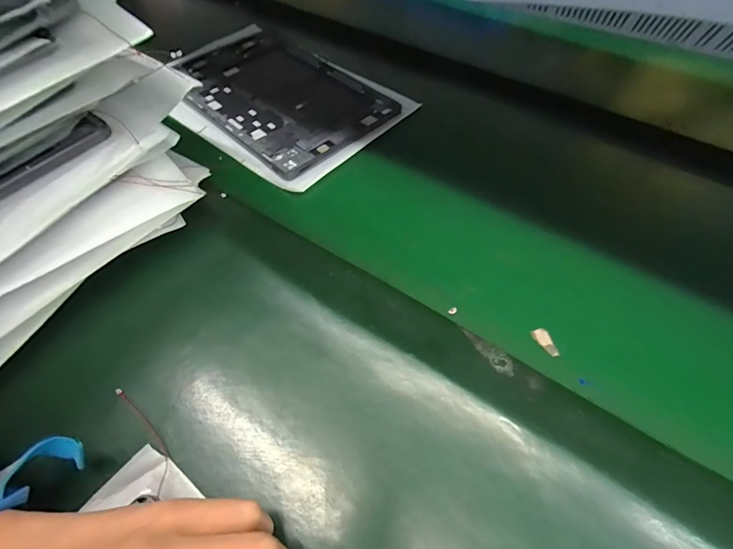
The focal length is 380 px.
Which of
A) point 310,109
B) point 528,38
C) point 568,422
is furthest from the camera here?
point 528,38

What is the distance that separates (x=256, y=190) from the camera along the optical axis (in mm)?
357

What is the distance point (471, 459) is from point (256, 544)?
0.13 metres

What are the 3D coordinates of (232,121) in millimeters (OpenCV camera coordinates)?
(-147, -169, 419)

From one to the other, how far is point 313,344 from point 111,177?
19.1cm

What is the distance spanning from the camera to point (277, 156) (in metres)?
0.39

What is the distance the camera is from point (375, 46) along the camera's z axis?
49.0 centimetres

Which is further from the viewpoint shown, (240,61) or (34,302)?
(240,61)

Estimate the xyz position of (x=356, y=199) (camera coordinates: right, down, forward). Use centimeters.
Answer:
(-1.0, -7.5, 38.3)

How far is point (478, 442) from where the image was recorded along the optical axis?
0.23m

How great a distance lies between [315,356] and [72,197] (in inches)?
7.87

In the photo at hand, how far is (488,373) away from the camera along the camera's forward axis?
255mm

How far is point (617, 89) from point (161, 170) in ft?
3.84

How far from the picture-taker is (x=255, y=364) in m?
0.26

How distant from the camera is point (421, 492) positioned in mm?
224

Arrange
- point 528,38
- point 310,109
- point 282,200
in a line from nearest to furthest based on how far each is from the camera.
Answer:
point 282,200 < point 310,109 < point 528,38

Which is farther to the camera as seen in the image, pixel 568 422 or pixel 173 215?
pixel 173 215

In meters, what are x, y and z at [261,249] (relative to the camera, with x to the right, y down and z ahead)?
(-0.087, -0.021, 0.316)

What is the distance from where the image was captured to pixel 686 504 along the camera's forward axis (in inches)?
8.40

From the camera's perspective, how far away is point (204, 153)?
378 mm

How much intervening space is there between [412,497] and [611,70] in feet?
3.87

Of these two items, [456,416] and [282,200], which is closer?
[456,416]
